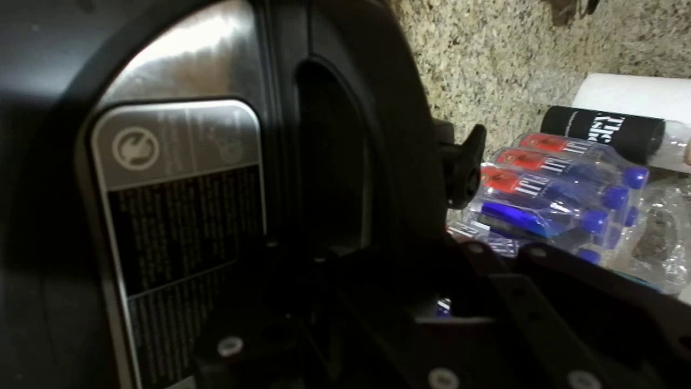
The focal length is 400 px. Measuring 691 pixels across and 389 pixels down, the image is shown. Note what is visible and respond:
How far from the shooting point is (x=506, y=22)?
0.52 meters

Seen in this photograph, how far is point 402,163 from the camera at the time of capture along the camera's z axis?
0.12m

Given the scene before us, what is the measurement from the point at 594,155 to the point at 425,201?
0.55m

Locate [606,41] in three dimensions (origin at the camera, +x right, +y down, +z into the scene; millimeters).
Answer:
(500, -298, 766)

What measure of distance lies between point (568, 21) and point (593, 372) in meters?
0.72

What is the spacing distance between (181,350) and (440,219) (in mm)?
101

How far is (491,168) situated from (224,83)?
494 millimetres

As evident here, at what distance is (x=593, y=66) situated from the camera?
2.486ft

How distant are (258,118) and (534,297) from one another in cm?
10.4

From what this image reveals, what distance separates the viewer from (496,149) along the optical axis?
599 millimetres

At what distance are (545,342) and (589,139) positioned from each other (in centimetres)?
67.0

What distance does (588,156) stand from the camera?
1.849 feet

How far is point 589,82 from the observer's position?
75.2 centimetres

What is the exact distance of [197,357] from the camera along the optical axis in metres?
0.08

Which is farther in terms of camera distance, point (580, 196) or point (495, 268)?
point (580, 196)

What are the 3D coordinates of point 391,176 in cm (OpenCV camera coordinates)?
(1.3, -0.6, 12.2)

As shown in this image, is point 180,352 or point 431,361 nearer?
point 431,361

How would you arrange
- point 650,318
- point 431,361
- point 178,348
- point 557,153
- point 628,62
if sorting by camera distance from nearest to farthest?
point 431,361 < point 650,318 < point 178,348 < point 557,153 < point 628,62

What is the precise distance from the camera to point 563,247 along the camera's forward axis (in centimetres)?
51.9

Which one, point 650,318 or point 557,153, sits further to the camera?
point 557,153

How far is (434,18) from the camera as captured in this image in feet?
1.40

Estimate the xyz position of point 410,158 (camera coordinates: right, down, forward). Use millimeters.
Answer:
(20, -11, 124)

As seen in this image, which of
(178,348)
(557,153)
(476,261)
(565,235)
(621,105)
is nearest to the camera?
(476,261)
